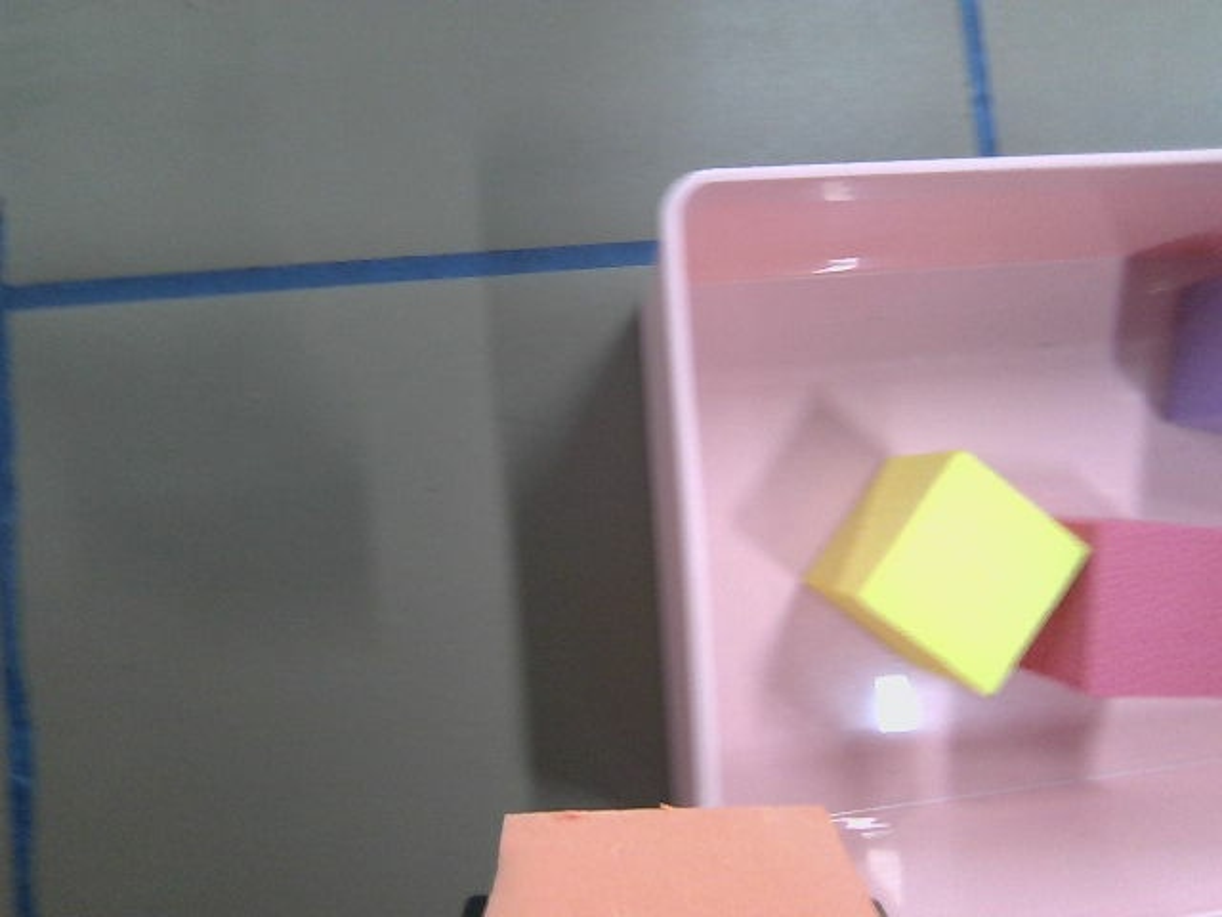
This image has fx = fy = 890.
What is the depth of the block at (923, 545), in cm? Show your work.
Physical span ≈ 7.9 cm
Edge pixels: (860, 500), (1039, 628)
Span in pixels = √((1039 − 860)² + (628 − 500)²) = 220 px
Distance = focal length × physical span ÷ span in pixels = 890 × 7.9 ÷ 220 = 32.0 cm
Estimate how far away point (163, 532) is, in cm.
33.6
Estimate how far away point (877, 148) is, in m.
0.375
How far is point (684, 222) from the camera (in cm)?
28.6
